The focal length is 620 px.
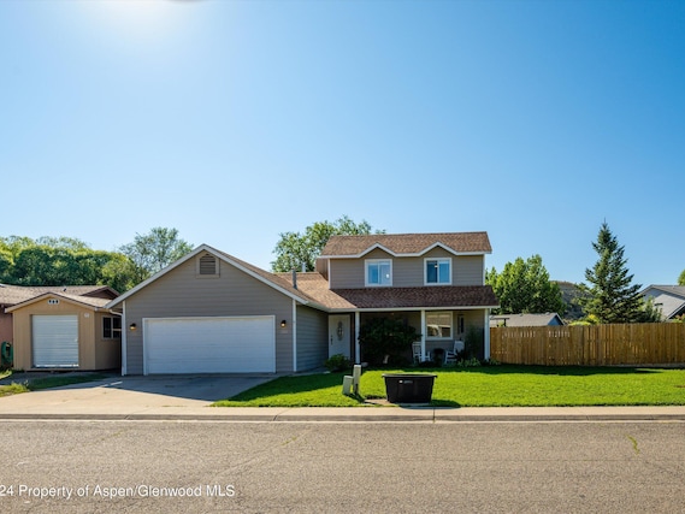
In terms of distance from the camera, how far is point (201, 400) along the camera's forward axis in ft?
50.6

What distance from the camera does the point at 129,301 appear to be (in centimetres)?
2287

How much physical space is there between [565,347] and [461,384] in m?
10.2

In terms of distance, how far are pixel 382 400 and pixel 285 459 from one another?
6026mm

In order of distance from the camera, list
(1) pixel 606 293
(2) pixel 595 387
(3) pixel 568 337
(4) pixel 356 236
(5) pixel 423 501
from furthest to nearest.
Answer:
(1) pixel 606 293 > (4) pixel 356 236 > (3) pixel 568 337 > (2) pixel 595 387 > (5) pixel 423 501

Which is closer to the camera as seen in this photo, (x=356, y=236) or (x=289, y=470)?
(x=289, y=470)

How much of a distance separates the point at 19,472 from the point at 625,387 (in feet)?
46.7

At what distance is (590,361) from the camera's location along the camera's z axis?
25.3 metres

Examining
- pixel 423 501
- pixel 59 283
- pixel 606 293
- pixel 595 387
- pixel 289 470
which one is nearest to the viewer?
pixel 423 501

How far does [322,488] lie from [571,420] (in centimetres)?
655

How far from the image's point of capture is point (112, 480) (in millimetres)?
7653

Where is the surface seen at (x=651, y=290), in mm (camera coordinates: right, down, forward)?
(30111, 3289, 59421)

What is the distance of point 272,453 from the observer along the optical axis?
9234 mm

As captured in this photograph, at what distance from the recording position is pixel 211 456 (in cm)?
899

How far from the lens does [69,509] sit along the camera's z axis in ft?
21.5

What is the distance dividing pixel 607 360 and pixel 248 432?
18980mm

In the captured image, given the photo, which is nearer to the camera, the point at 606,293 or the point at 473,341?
the point at 473,341

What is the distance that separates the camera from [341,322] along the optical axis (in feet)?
92.7

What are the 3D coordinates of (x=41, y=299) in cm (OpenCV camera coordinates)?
(-1161, 163, 2406)

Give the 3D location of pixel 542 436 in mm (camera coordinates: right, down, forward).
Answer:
(3322, 2982, 10183)

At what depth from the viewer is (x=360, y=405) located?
44.7 ft

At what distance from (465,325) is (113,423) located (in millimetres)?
17648

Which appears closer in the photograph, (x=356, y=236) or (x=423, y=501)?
(x=423, y=501)
